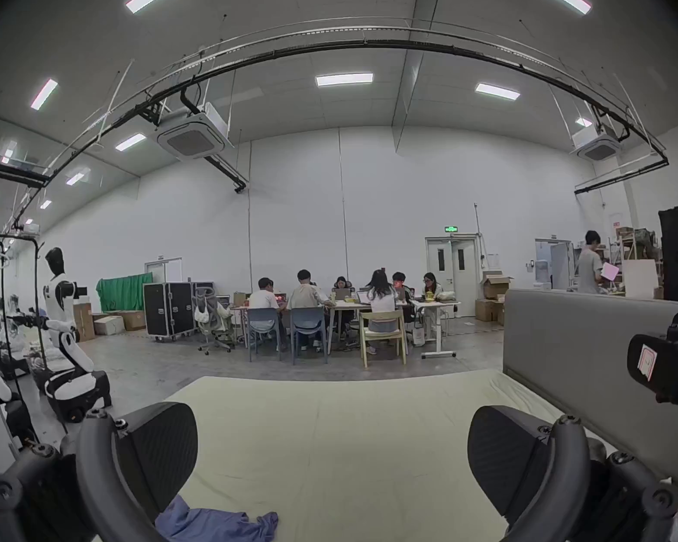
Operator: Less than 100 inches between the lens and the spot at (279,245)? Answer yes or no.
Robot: No
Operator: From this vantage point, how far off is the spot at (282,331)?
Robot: It's roughly 384.3 centimetres from the lens.
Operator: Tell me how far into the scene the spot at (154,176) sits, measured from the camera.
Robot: Roughly 664.3 centimetres.
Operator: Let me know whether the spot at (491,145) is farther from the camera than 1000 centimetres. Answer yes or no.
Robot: No
